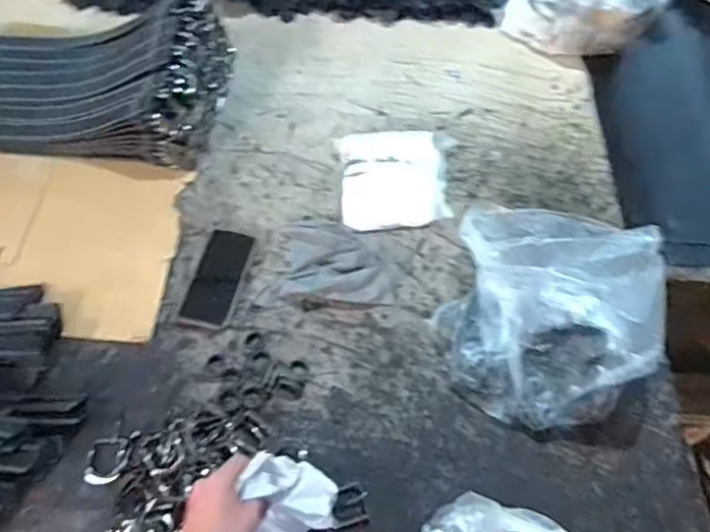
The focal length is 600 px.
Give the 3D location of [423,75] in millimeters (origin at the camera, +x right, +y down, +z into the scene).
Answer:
(128, -362, 1139)

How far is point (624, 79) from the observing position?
4.006 feet

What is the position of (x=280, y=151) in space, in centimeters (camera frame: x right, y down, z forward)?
(-13.2, -20.1, 103.6)

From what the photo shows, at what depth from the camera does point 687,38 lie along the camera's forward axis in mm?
1305

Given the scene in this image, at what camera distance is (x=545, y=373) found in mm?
790

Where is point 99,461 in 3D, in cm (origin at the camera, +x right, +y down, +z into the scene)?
(-32.3, 24.6, 74.5)

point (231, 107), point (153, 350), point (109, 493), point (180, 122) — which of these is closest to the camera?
point (109, 493)

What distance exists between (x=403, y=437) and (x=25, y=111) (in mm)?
919

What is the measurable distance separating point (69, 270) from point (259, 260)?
28.8cm

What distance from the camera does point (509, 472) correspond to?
0.768m

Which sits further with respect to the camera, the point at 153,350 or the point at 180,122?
the point at 180,122

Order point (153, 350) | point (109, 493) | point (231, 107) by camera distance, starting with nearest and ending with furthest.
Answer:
point (109, 493) < point (153, 350) < point (231, 107)

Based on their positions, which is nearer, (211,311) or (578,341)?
(578,341)

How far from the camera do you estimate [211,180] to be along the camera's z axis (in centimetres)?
99.0

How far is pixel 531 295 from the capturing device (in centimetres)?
78.7

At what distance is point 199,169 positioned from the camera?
99.9 centimetres

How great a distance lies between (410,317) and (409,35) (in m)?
0.626

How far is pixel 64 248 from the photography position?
0.906 meters

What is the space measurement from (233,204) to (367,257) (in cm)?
24.5

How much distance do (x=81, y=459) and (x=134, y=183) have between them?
44.7 cm

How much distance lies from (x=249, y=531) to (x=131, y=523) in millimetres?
209

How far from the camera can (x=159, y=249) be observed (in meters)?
0.906

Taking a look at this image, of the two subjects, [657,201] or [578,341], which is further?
[657,201]
